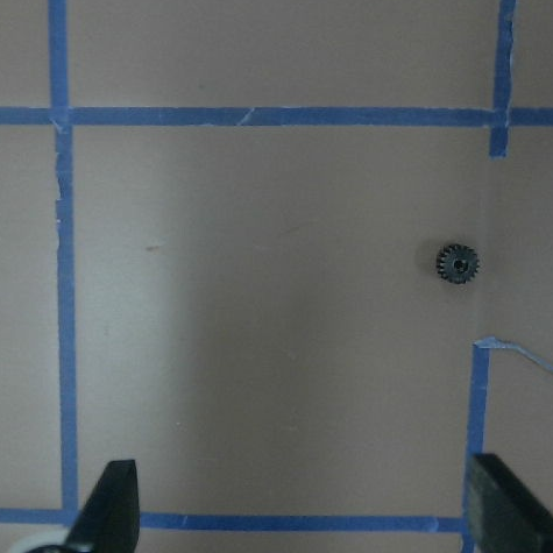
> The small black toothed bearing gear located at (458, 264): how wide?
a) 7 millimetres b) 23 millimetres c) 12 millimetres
b
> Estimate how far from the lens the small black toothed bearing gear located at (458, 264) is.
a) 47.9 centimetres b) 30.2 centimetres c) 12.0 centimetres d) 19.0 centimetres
b
